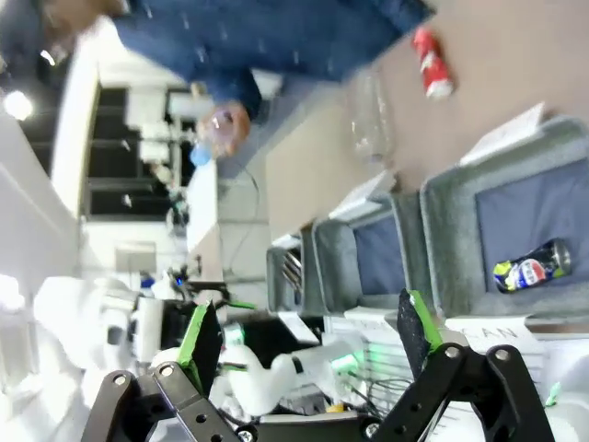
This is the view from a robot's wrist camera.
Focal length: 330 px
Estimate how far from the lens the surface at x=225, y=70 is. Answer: I'd estimate 738 millimetres.
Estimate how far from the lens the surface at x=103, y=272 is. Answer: I'd estimate 5295 millimetres.
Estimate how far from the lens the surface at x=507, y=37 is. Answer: I'd estimate 399 millimetres.
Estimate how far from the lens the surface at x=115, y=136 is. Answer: I'd estimate 5754 millimetres.
